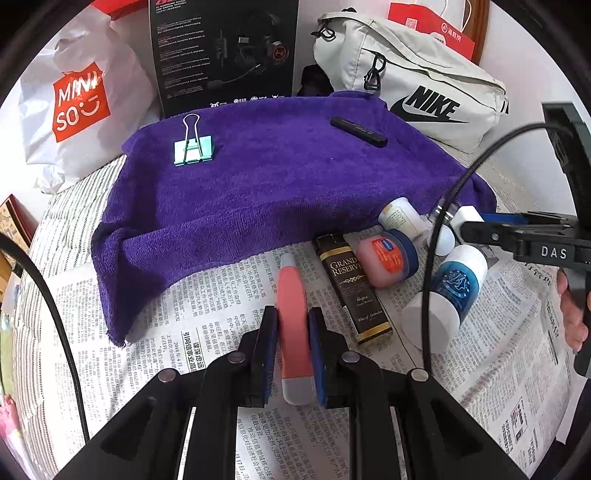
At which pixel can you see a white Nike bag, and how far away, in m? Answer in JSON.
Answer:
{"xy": [425, 85], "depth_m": 0.222}

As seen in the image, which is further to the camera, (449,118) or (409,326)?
(449,118)

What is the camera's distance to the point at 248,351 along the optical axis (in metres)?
0.08

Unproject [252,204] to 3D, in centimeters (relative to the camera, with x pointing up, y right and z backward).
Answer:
(4.1, -3.1, -17.1)

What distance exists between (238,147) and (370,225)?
16.2cm

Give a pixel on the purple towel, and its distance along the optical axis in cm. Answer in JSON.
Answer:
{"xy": [277, 177], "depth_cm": 19.1}

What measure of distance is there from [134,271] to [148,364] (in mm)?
56

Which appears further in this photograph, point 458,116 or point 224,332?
point 458,116

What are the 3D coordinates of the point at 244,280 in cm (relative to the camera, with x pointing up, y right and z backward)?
(-1.5, -3.0, -13.9)

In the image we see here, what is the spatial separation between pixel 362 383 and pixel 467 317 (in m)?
0.12

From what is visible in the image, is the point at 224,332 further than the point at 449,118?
No

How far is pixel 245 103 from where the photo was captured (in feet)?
0.76

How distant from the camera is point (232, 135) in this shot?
0.777 ft

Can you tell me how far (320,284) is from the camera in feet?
0.46

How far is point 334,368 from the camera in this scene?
0.237 feet

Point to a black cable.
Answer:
(435, 239)

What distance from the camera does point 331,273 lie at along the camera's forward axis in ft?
0.45

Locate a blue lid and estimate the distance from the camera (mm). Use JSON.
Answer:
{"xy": [406, 254], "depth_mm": 131}

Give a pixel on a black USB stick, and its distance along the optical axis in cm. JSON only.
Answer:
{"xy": [358, 131], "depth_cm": 24.4}

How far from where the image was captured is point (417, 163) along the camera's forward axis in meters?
0.23

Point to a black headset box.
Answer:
[225,55]

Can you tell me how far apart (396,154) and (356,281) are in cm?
19.5

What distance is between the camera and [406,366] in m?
0.11
